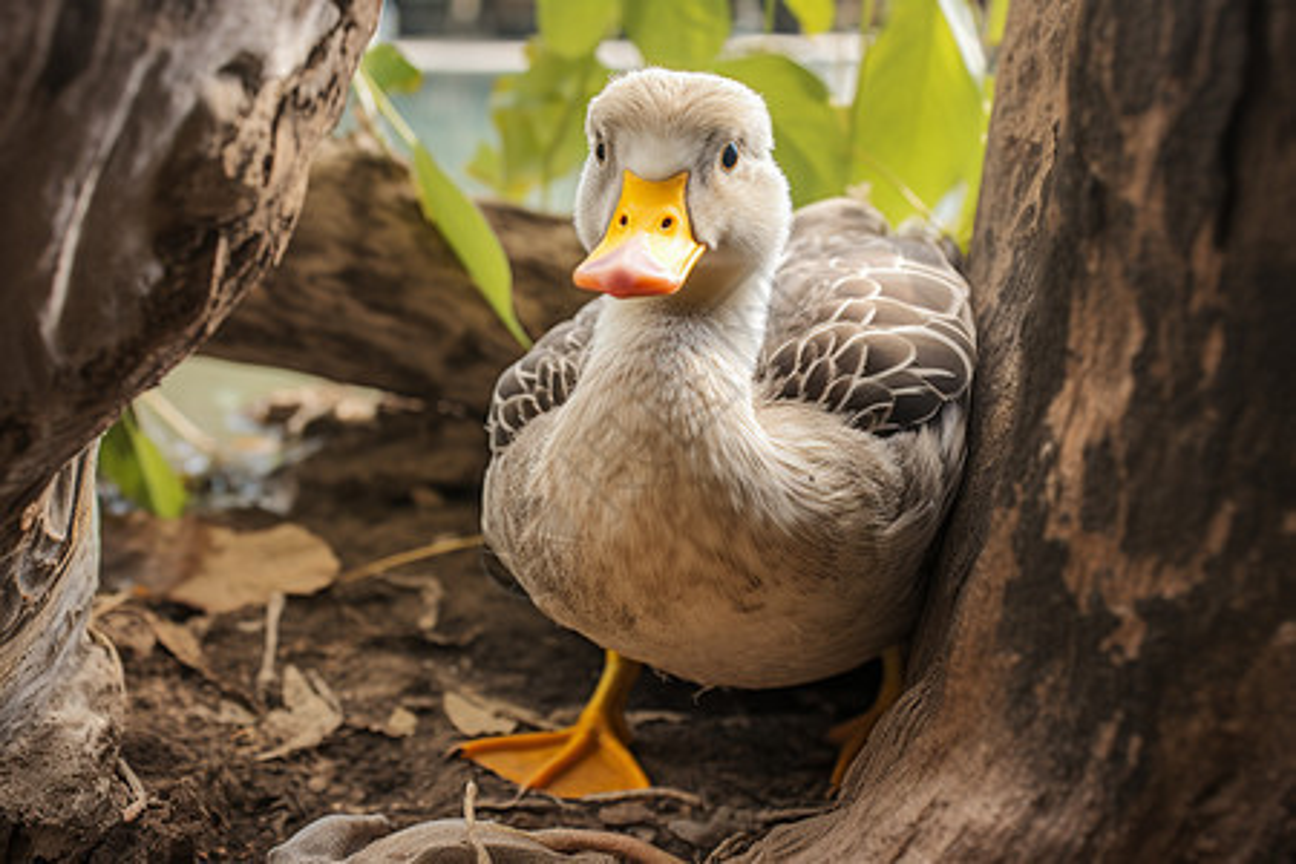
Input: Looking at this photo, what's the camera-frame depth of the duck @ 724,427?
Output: 0.898 m.
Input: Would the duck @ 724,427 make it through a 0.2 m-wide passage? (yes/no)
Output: No.
